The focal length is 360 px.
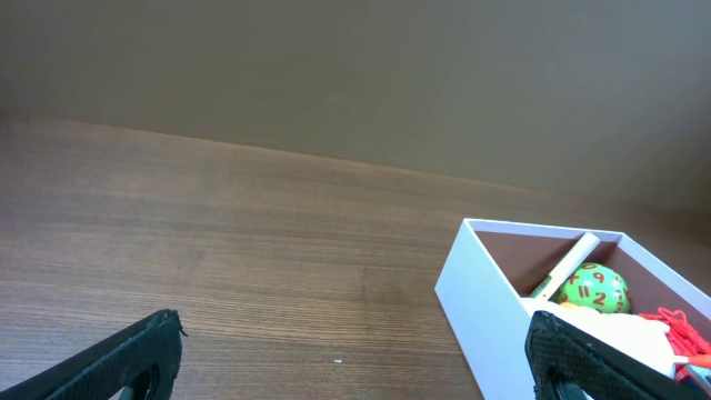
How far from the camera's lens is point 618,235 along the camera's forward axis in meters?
0.373

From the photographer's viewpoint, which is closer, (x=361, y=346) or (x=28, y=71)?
(x=361, y=346)

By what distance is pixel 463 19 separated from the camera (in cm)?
52.6

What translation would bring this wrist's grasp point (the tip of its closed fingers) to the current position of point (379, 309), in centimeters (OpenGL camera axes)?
(2.2, -6.9, -24.6)

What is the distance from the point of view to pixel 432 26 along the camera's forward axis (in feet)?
1.730

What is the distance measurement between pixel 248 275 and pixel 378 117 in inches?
13.97

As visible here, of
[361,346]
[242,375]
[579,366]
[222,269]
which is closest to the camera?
[579,366]

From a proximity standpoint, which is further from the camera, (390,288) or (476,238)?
(390,288)

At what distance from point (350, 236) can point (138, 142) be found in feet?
1.165

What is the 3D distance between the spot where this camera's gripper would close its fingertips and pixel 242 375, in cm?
20.4

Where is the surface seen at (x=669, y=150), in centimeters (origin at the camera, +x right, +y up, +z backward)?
(59.1, 9.5, -67.4)

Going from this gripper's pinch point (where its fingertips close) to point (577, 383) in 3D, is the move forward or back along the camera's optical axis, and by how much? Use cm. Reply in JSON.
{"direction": "back", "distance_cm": 2.1}

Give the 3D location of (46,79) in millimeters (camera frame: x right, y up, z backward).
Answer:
(-457, 179, -525)

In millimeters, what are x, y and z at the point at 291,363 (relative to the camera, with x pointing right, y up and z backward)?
(-50, -124, -274)

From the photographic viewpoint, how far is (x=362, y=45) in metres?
0.534

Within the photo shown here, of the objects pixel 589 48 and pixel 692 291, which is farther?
pixel 589 48

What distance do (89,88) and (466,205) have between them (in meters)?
0.601

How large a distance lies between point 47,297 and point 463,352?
0.344m

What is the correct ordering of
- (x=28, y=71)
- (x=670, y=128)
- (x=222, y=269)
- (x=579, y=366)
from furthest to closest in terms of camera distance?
(x=670, y=128), (x=28, y=71), (x=222, y=269), (x=579, y=366)

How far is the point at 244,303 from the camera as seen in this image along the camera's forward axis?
31.4 centimetres

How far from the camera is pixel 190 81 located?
1.778 feet

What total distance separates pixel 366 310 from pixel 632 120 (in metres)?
0.617

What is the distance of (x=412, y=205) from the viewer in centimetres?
53.4

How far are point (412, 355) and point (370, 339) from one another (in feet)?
0.123

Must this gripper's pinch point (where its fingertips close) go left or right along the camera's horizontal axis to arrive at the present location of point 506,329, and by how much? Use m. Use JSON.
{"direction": "right", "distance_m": 0.109}

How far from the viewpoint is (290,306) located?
32.3cm

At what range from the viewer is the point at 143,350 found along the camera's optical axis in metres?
0.079
